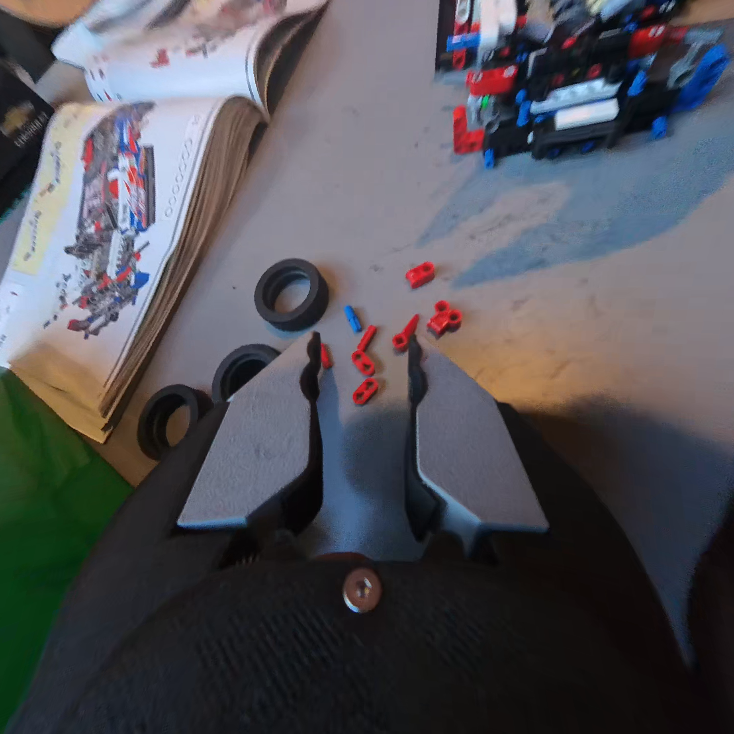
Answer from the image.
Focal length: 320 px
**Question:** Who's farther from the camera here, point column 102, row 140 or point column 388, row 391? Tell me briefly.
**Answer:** My answer is point column 102, row 140.

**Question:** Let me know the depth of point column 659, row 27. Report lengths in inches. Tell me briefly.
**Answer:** It's 6.0 inches away.

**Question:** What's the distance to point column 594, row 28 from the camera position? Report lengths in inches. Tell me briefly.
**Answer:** Looks like 6.4 inches.

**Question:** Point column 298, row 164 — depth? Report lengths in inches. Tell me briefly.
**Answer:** Roughly 9.2 inches from the viewpoint.

